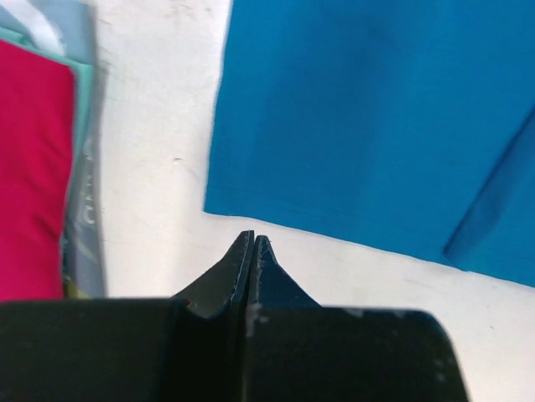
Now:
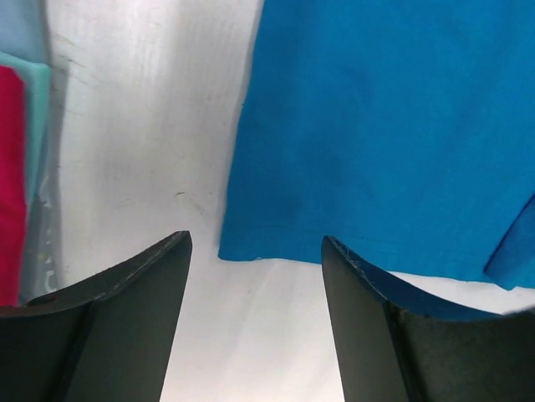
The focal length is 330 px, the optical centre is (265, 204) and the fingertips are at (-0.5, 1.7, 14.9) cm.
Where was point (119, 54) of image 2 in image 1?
[138, 59]
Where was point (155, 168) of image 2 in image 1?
[161, 139]
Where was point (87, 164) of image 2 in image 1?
[117, 134]
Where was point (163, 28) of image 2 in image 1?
[166, 41]
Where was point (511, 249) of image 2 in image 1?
[466, 232]
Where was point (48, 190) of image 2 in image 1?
[90, 148]
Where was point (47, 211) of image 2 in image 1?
[88, 162]
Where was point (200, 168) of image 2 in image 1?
[191, 141]
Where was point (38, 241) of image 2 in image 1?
[81, 182]
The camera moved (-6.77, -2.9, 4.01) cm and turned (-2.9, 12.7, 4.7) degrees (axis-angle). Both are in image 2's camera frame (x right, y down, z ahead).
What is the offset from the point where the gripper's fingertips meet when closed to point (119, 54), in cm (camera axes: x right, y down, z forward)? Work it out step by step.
Same point in image 1: (138, 59)
Lens distortion: small
Without the rotation = (138, 59) rotated by (2.9, -12.7, -4.7) degrees = (25, 34)
Shift in x = 25 - 119 = -94 px
Pixels from centre = 25 - 265 = -240 px
Depth = (focal length * move right - pixels from centre * move ahead) / shift = (330 * (-6.77) - (-240) * 4.01) / (-94) = (-2234.1 - (-962.4)) / (-94) = -1271.7 / (-94) = 13.5 cm
Right of the camera = (x - centre x) * depth / focal length = (119 - 265) * 13.5 / 330 = -6.0 cm
Down from the camera = (y - centre y) * depth / focal length = (54 - 204) * 13.5 / 330 = -6.1 cm
From the fingertips = (right, down, depth) - fingertips = (-6.0, -6.1, 13.5) - (-0.5, 1.7, 14.9) = (-5.5, -7.8, -1.4) cm
Between the fingers? no
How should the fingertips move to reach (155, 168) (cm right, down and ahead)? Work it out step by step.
Same point in image 1: (161, 139)
Lens distortion: small
Without the rotation = (161, 139) rotated by (2.9, -12.7, -4.7) degrees = (65, 127)
Shift in x = 65 - 155 = -90 px
Pixels from centre = 65 - 265 = -200 px
Depth = (focal length * move right - pixels from centre * move ahead) / shift = (330 * (-6.77) - (-200) * 4.01) / (-90) = (-2234.1 - (-802)) / (-90) = -1432.1 / (-90) = 15.9 cm
Right of the camera = (x - centre x) * depth / focal length = (155 - 265) * 15.9 / 330 = -5.3 cm
Down from the camera = (y - centre y) * depth / focal length = (168 - 204) * 15.9 / 330 = -1.7 cm
From the fingertips = (right, down, depth) - fingertips = (-5.3, -1.7, 15.9) - (-0.5, 1.7, 14.9) = (-4.8, -3.4, 1.0) cm
Between the fingers? no
